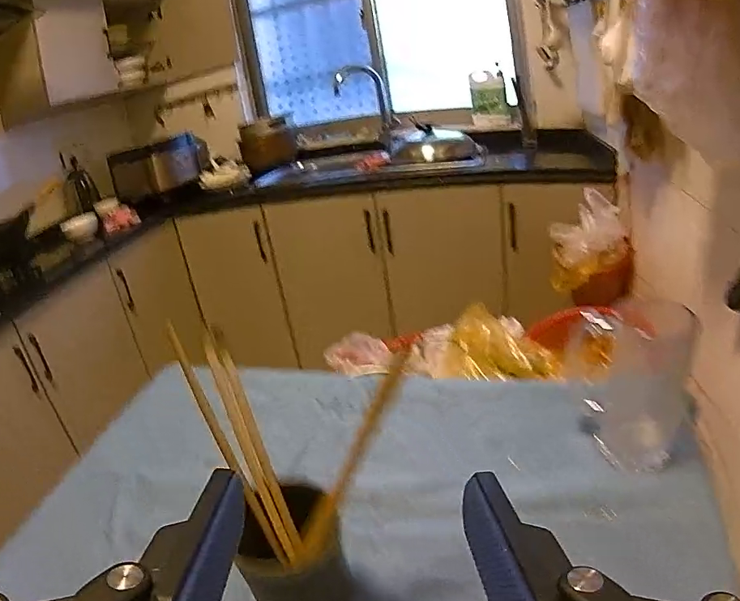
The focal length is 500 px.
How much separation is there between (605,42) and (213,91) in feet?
5.510

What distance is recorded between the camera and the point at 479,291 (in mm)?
1491

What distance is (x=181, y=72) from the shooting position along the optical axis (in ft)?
6.272

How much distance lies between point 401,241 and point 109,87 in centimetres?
126.0

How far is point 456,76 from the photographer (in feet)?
5.946

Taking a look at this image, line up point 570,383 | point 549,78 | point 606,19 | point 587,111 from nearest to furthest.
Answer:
point 570,383 < point 606,19 < point 587,111 < point 549,78

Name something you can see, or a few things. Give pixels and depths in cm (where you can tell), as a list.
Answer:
- light blue cloth (442, 432): 50.4 cm
- dark cup (303, 582): 27.8 cm
- clear glass (644, 393)

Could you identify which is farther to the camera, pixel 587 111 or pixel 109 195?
pixel 109 195

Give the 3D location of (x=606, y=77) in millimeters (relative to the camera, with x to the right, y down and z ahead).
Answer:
(465, -449, 832)

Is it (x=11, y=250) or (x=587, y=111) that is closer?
(x=11, y=250)

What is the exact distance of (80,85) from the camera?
1.425 metres

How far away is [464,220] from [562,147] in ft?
1.724

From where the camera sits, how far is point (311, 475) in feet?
1.537

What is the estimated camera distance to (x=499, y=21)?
1673mm

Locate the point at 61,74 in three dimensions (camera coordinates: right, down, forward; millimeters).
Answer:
(-1030, -804, 1329)

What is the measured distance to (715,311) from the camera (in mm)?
622

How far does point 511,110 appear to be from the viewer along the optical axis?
172.9 centimetres

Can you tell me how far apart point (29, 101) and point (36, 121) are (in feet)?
0.839
